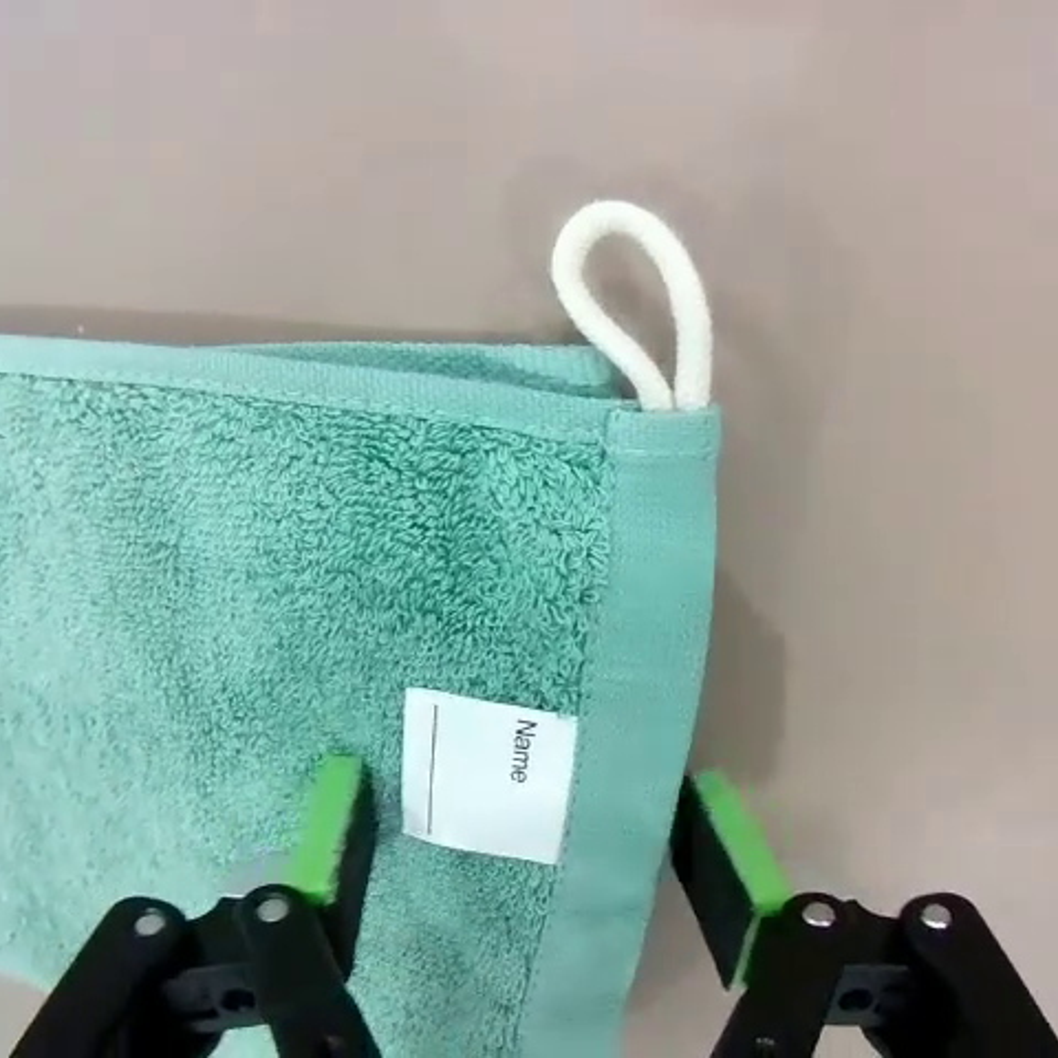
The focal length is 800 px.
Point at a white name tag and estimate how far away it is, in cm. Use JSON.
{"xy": [486, 765], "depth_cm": 13.0}
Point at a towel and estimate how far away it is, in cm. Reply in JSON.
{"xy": [148, 578], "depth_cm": 12.8}
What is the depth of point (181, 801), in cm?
13.7
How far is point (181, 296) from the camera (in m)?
0.13
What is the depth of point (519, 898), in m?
0.13
